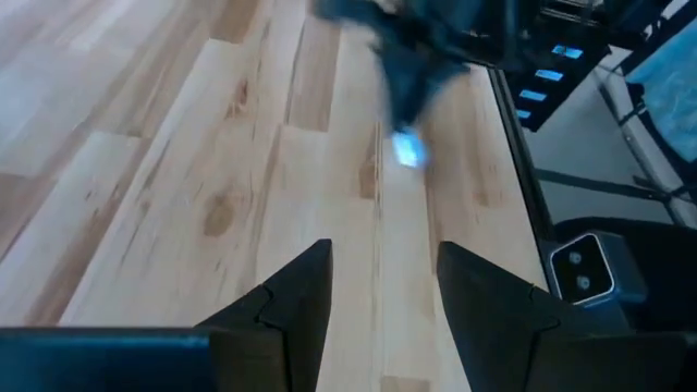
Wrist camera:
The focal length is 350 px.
Work out how far the point at (x=657, y=213) is from the camera's viewpoint. Reply in plain English.
I'd estimate 1694 mm.
Depth of the point at (x=175, y=283) from the viewer? Reply in plain English.
Roughly 217 mm from the viewpoint.
Judge whether the point at (x=363, y=93) lies more than 550 mm away from the camera.
no
Say whether the point at (x=304, y=286) sits closer to the lens than the point at (x=555, y=278) does.
yes
Distance of the point at (x=596, y=307) from the lens? Reply in plain English.
It's roughly 228 mm from the lens.
What's the camera's distance to the point at (x=132, y=166)? Reply in plain English.
That's 255 mm.
What distance separates the point at (x=657, y=213) from the point at (x=596, y=307)? Reply in plain English.
Estimated: 1978 mm.
Could you work out the distance between the point at (x=175, y=283) and the point at (x=132, y=166)? Reply in plain English.
Estimated: 100 mm.
